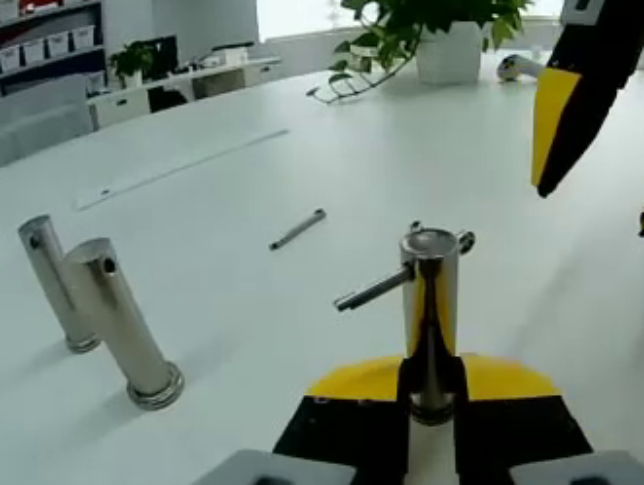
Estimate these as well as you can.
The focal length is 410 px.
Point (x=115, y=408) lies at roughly 14.8 cm from the camera.
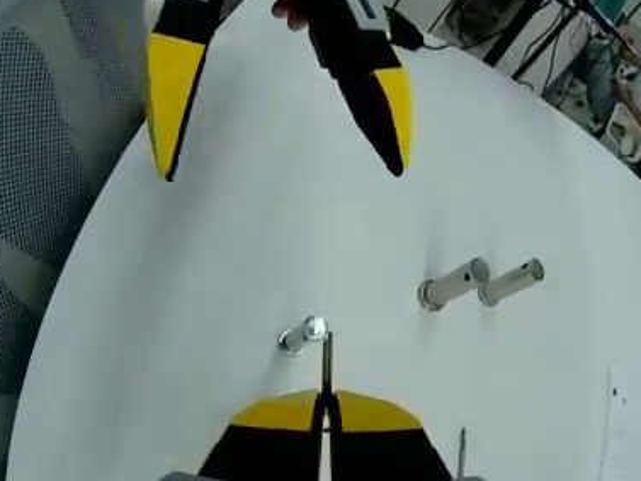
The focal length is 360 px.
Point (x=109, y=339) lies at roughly 20.1 cm from the camera.
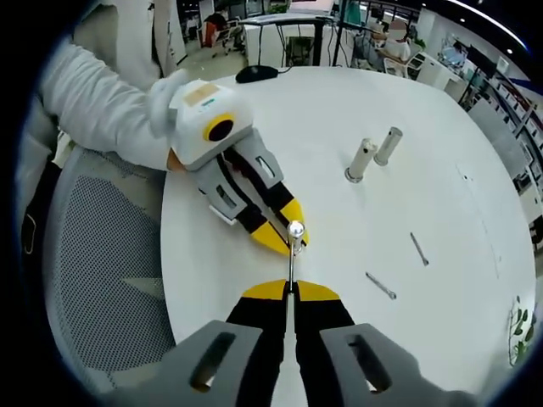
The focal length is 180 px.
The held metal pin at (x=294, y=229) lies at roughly 13.8 cm from the camera.
